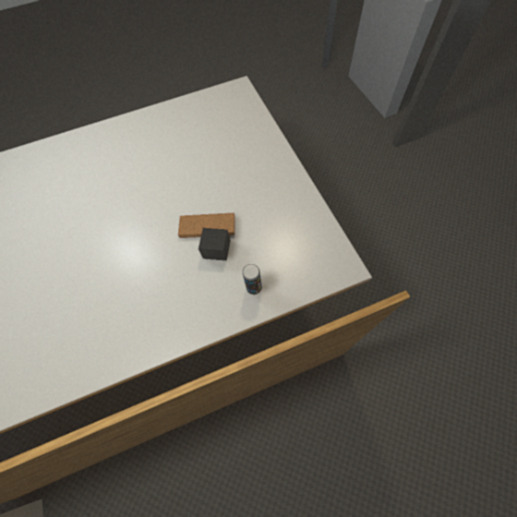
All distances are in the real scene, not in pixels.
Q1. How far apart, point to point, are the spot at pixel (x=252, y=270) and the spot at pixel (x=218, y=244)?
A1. Around 7.1 inches.

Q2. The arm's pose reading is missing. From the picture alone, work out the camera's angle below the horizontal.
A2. Around 64°.

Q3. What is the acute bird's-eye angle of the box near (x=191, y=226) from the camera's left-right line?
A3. Around 2°.

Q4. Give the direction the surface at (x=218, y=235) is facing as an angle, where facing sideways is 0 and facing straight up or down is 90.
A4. Around 90°.

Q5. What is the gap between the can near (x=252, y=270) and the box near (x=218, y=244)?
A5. Around 4.4 inches.

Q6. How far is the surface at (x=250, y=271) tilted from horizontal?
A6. Around 0°.

